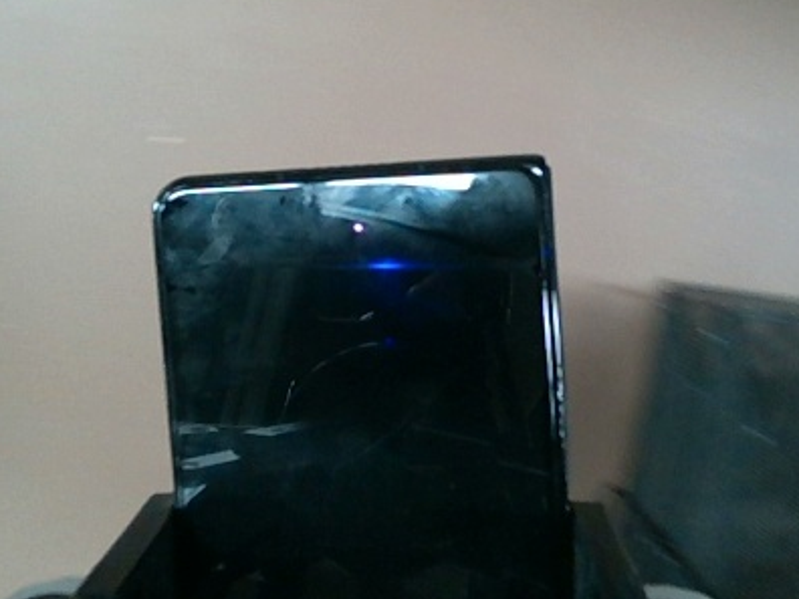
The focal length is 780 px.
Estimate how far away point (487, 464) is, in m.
0.135
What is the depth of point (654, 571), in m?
0.464
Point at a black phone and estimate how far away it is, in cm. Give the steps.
Location: (362, 333)
Endpoints: (175, 464), (563, 438)
Size in the image = sqrt((563 - 175)**2 + (464 - 438)**2) = 389 px
Real size ~ 6.9 cm
Distance = focal length * real size / size in the image = 780 * 6.9 / 389 = 13.8 cm
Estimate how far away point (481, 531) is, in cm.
13.6
